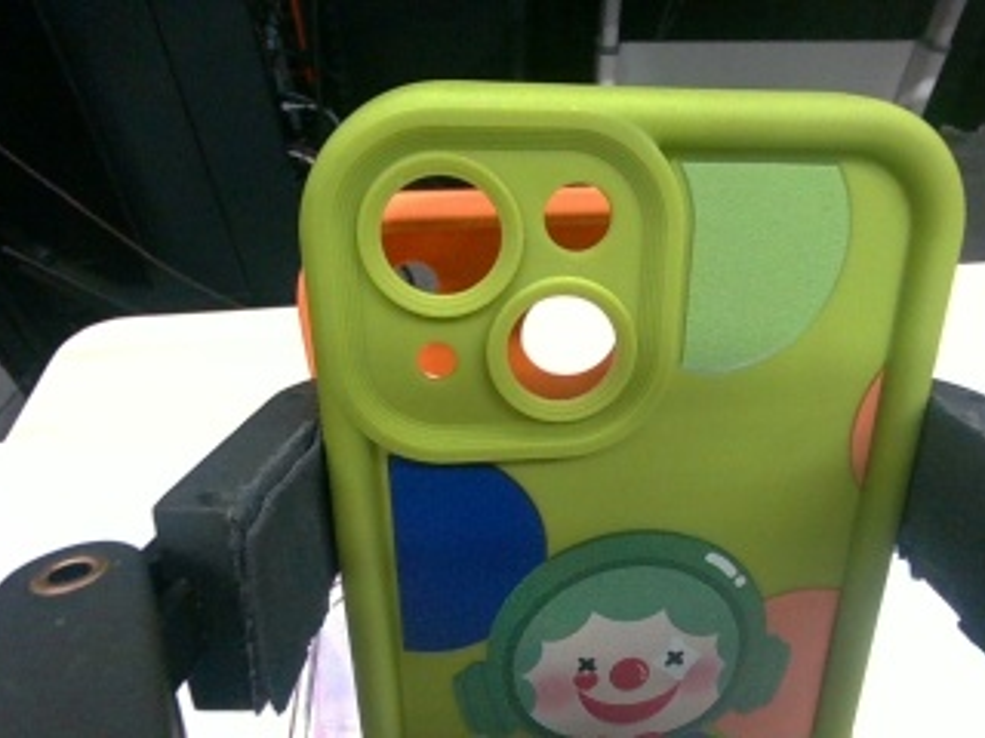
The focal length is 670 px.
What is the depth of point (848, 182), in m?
0.073
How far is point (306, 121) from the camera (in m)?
1.349
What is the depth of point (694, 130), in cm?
7.0
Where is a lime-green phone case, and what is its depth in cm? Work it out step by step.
Location: (635, 447)
Edges: (321, 410), (924, 410)
Size in the image = 924 - 321 = 603 px
Real size ≈ 7.2 cm
Distance from the camera = focal length * real size / size in the image = 670 * 7.2 / 603 = 8.0 cm
